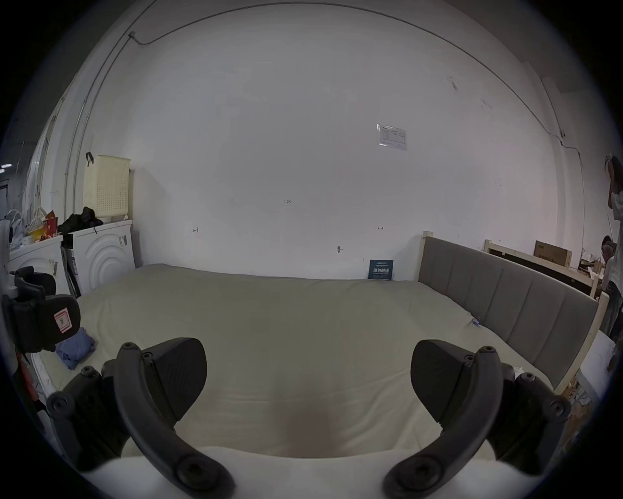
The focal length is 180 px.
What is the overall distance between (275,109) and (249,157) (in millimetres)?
369

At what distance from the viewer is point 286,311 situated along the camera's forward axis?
725 mm

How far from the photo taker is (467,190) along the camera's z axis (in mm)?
1103

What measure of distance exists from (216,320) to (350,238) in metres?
0.886

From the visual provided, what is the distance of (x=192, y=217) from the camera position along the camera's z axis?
1077mm

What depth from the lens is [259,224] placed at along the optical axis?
111.1 centimetres

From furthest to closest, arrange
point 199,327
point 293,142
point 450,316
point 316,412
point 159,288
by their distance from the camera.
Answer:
1. point 293,142
2. point 159,288
3. point 450,316
4. point 199,327
5. point 316,412

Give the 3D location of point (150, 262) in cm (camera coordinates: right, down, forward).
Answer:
(-131.9, 9.8, 112.3)

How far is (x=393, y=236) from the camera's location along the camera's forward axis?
3.804 feet

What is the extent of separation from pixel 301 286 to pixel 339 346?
1.682ft

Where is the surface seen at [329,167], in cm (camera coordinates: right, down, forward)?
(10.8, -50.7, 105.3)

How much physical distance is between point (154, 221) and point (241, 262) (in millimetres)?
800

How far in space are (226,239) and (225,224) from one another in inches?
3.84

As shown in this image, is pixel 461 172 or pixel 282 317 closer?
pixel 282 317

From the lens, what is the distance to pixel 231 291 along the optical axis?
2.830 ft

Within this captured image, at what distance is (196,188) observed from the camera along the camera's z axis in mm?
1038

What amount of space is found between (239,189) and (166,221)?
63.6cm

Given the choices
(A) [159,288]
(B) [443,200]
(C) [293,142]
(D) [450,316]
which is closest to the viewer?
(D) [450,316]

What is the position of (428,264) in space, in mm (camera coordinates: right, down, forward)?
(744, 92, 1017)

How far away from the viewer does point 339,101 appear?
3.121 ft

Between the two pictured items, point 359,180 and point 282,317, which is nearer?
point 282,317

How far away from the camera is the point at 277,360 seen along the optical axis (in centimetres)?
45.4

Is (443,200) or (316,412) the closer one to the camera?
(316,412)
